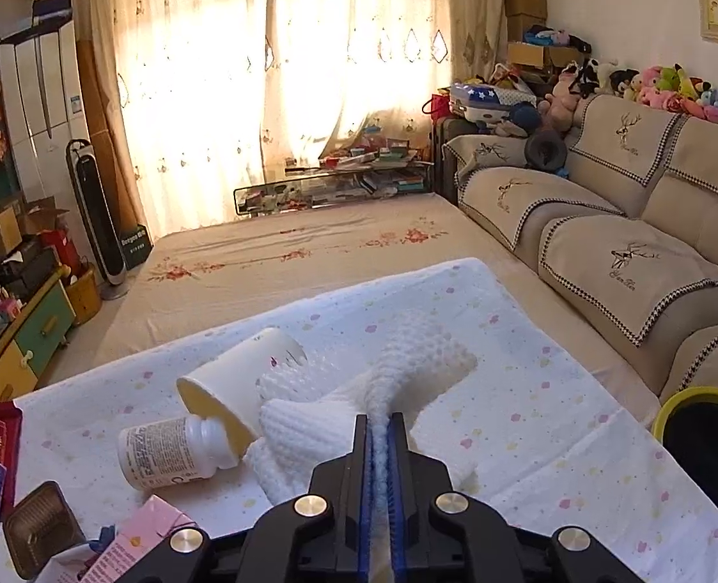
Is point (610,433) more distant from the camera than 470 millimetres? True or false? False
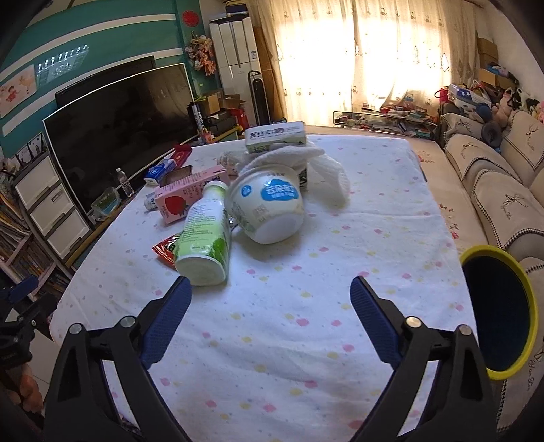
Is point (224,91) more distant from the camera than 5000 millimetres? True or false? False
